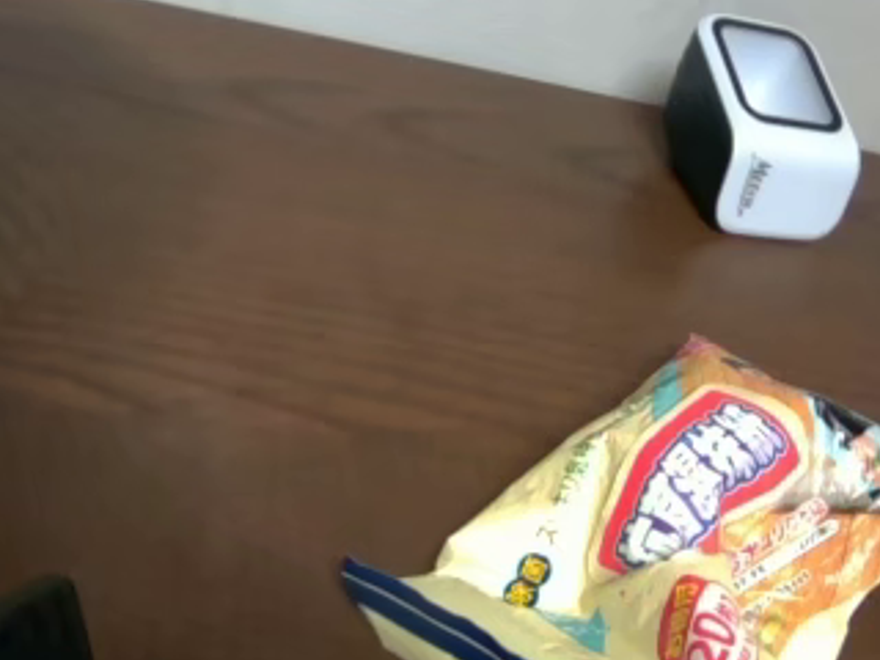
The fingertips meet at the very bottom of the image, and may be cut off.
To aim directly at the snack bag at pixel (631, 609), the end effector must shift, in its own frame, down.
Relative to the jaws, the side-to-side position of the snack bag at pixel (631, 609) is 3.6 cm right.
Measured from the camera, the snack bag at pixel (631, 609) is 25.3 cm away.
